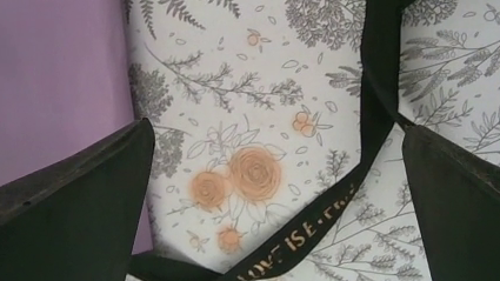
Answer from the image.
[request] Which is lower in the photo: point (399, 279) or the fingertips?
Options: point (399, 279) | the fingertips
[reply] point (399, 279)
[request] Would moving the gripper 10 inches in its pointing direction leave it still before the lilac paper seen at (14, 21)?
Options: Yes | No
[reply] No
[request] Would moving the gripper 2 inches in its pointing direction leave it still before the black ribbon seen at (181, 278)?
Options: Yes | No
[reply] No
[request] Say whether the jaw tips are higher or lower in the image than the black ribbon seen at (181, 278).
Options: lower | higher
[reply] higher
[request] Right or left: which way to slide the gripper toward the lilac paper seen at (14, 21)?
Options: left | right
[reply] left
